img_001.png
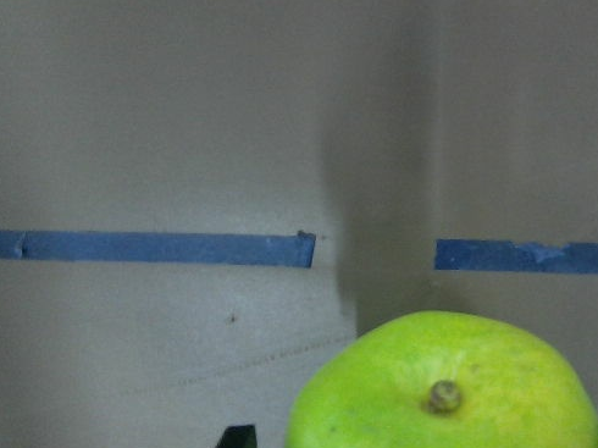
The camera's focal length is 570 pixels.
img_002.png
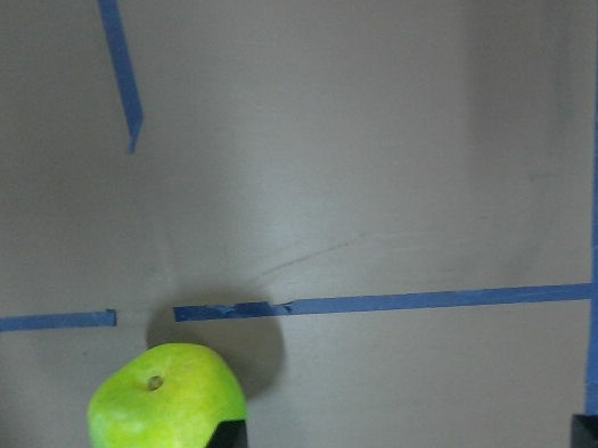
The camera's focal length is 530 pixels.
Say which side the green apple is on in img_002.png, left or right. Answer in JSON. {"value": "left"}
